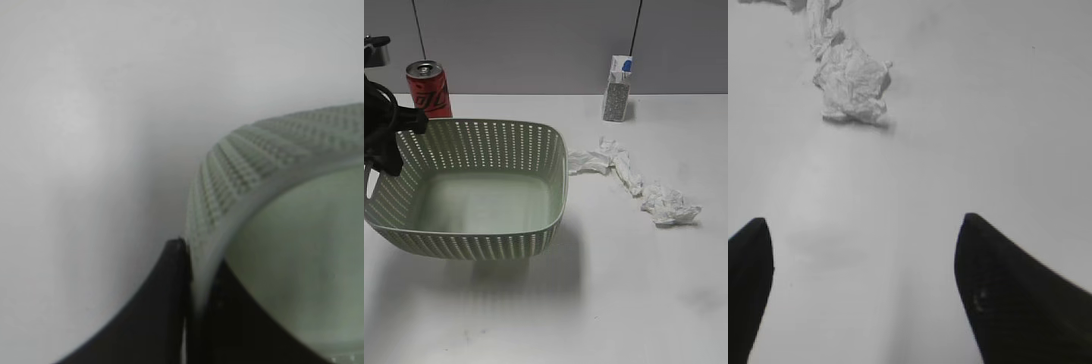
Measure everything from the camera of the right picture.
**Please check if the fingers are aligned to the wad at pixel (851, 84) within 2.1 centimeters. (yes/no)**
Yes

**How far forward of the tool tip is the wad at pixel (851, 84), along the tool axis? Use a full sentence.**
Counting only the direction the gripper points, the wad at pixel (851, 84) is ahead of the jaw tips by 23.4 centimeters.

